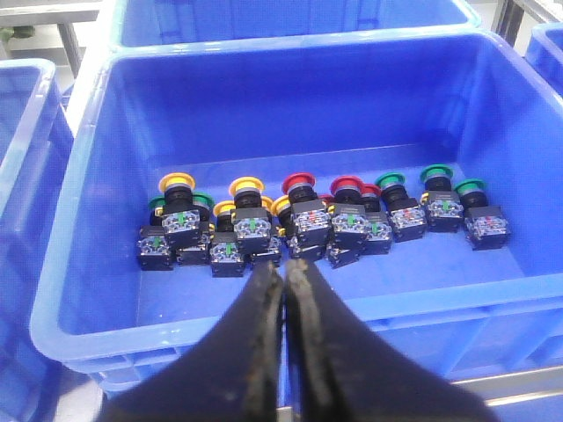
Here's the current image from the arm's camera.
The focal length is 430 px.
Operator: Range to pixel (323, 56)? Tell me briefly.
Robot: The depth is 471 mm.
Operator: Range to pixel (190, 389)? Tell me briefly.
Robot: The depth is 63 mm.
Operator: Range to pixel (296, 38)? Tell me briefly.
Robot: The depth is 472 mm.
Operator: Range to pixel (373, 86)? Tell me briefly.
Robot: The depth is 509 mm.
